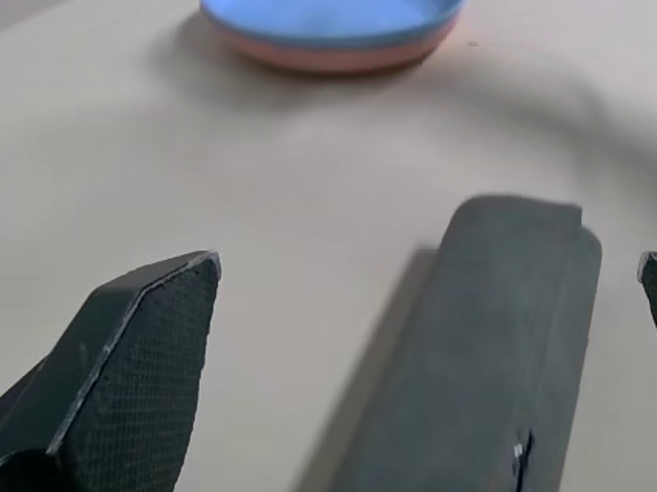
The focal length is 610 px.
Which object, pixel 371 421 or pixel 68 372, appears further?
pixel 371 421

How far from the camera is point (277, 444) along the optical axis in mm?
207

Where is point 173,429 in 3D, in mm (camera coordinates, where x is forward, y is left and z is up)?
(83, 20, -24)

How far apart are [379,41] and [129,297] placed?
1.091ft

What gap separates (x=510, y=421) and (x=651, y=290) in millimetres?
80

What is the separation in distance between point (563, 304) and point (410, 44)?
0.24 metres

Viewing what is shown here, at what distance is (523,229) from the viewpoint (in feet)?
0.75

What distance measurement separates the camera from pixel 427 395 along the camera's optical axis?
0.585 feet

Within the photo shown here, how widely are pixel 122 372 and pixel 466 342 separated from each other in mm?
138

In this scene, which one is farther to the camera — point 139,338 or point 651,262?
point 651,262

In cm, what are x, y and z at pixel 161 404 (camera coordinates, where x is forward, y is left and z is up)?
(8.0, 2.1, -2.0)

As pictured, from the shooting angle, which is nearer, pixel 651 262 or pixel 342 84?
pixel 651 262

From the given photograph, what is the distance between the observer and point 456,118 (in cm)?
35.9

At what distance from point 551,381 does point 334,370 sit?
7.9cm

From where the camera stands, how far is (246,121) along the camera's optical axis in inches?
14.30

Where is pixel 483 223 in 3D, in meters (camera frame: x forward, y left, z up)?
(0.235, -0.060, 0.009)

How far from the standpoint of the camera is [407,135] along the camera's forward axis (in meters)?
0.35

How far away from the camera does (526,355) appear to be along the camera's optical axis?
0.18 m

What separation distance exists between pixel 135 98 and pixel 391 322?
9.48 inches

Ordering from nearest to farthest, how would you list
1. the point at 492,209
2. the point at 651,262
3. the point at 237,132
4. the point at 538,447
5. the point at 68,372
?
the point at 68,372 → the point at 651,262 → the point at 538,447 → the point at 492,209 → the point at 237,132

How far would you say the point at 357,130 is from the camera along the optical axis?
35.2 cm

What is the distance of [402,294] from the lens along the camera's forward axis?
25.4cm

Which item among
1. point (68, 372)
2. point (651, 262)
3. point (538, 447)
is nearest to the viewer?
point (68, 372)
